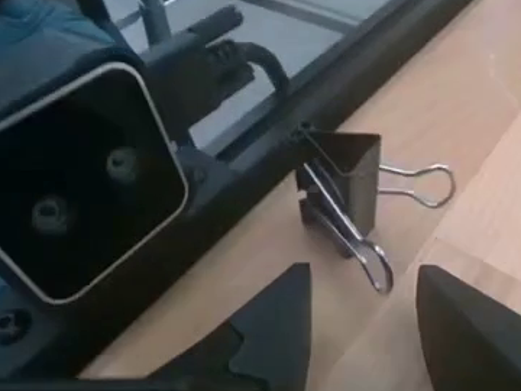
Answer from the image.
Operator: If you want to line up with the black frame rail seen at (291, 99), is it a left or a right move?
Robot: left
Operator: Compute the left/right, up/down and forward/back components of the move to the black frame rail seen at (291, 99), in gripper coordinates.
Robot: 2.0 centimeters left / 3.9 centimeters up / 6.4 centimeters forward
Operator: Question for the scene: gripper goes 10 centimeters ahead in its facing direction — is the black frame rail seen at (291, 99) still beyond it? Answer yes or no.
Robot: no
